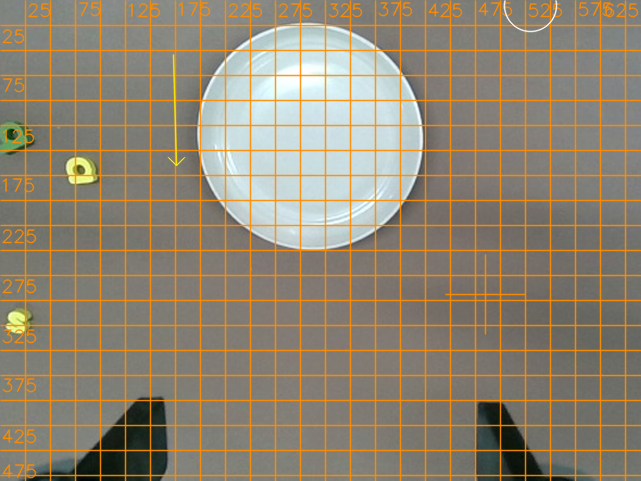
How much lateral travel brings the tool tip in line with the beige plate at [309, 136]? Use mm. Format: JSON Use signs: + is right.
{"right_mm": -32}
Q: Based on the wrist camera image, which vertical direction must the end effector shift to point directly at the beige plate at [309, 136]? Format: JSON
{"answer": "up"}
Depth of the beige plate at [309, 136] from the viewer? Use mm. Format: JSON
{"answer_mm": 485}
